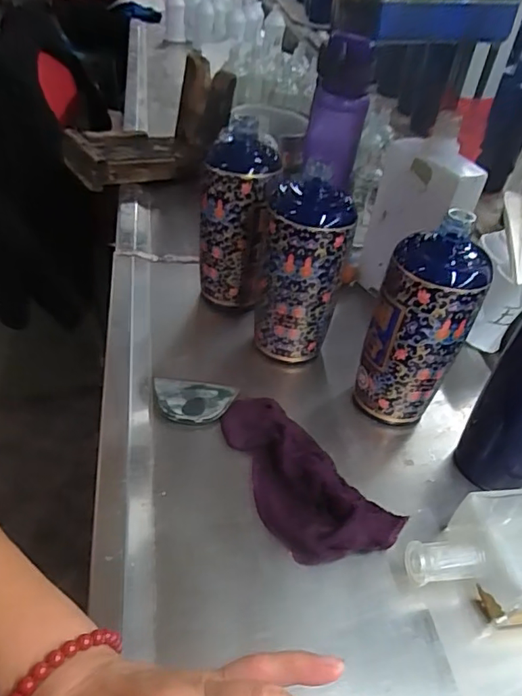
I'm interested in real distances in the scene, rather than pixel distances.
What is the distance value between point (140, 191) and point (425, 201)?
0.437 metres

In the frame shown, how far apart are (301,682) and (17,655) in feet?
0.450

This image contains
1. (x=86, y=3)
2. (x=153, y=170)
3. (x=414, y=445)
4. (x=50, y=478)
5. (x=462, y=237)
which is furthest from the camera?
(x=86, y=3)

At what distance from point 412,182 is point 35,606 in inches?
21.23

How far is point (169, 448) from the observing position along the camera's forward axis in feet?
1.529

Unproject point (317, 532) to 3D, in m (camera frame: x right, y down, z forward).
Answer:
(0.042, 0.140, 0.376)

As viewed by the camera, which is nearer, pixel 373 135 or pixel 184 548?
pixel 184 548

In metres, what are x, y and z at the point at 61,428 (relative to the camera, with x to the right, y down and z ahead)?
(-0.466, 0.197, 1.221)

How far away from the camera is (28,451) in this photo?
1208 mm

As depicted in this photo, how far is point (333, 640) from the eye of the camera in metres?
0.335

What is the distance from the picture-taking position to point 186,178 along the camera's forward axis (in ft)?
2.889

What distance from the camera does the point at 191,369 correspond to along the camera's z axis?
1.755 feet

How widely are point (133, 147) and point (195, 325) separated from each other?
1.320 feet

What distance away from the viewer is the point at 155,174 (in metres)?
0.874

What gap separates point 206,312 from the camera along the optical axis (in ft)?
2.113

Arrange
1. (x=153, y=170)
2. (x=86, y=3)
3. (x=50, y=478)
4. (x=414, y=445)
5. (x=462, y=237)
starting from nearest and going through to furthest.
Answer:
1. (x=462, y=237)
2. (x=414, y=445)
3. (x=153, y=170)
4. (x=50, y=478)
5. (x=86, y=3)

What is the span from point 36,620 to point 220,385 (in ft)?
0.958

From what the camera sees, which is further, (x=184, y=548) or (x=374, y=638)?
(x=184, y=548)

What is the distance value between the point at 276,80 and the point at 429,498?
0.864 metres

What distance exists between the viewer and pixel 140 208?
851 millimetres

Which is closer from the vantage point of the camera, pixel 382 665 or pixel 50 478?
pixel 382 665

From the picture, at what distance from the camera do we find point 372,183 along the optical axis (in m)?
0.753

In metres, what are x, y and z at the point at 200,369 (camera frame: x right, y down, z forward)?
(-0.061, 0.027, 0.536)
